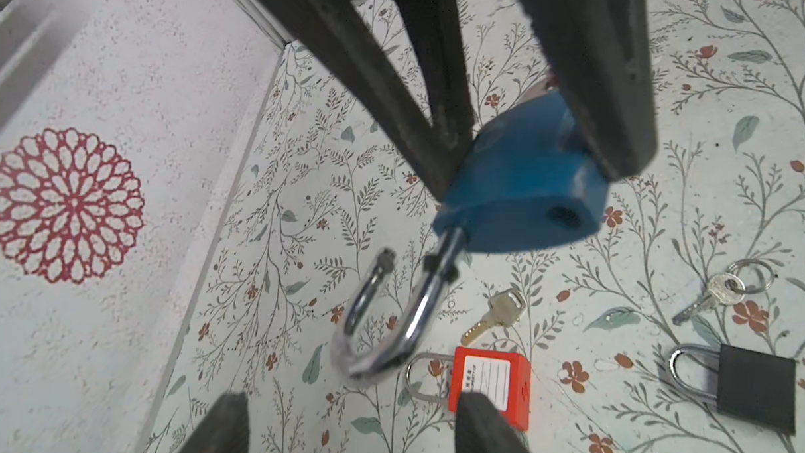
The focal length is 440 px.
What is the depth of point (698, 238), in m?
0.272
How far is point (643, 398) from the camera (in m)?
0.246
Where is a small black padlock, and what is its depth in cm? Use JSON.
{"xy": [753, 396], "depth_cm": 21.4}
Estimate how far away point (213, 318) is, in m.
0.516
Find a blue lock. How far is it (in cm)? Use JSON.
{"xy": [528, 192], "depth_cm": 8.7}
